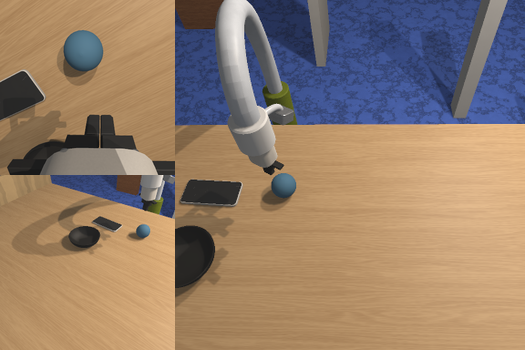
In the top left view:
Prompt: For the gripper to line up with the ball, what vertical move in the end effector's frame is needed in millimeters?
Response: Up by 49 mm

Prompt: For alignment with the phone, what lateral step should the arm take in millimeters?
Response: Left by 201 mm

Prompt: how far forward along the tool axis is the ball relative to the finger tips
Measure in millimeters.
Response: About 105 mm

